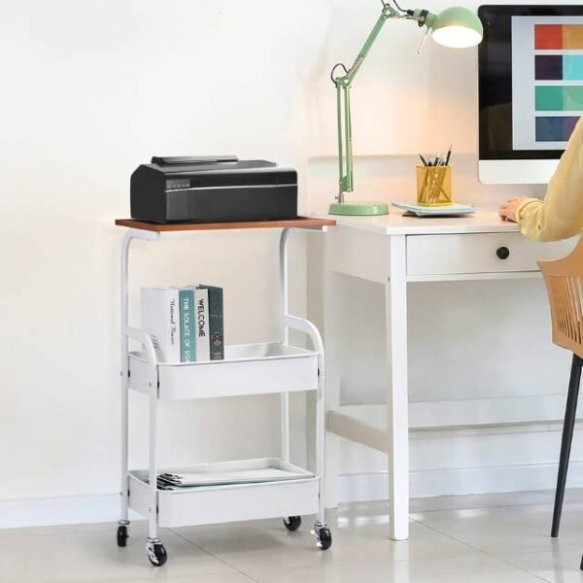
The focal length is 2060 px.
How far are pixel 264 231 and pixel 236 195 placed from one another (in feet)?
2.78

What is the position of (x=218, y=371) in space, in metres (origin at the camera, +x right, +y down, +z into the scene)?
(-0.17, 0.19, 4.80)

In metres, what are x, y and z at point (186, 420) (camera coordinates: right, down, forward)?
(-0.29, 0.35, 5.62)

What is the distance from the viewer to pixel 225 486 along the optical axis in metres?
4.85

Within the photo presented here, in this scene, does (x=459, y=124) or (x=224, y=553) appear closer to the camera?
(x=224, y=553)

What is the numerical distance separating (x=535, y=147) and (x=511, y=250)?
580mm

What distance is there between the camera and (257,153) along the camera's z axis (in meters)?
5.61

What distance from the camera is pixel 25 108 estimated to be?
17.4ft

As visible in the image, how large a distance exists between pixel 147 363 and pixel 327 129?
111 centimetres

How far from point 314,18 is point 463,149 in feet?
1.96

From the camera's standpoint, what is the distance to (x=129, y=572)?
4701 millimetres

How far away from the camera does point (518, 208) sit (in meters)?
5.00

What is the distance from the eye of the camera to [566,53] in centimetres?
557

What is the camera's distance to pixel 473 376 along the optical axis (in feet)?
19.6

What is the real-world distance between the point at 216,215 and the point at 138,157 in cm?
73

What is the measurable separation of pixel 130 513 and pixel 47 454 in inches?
10.9

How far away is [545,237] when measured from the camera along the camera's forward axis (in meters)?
4.80

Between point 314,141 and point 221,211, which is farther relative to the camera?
point 314,141

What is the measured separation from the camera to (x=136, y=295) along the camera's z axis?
5.52m

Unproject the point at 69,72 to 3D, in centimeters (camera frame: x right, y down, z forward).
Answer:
(-58, -57, 534)
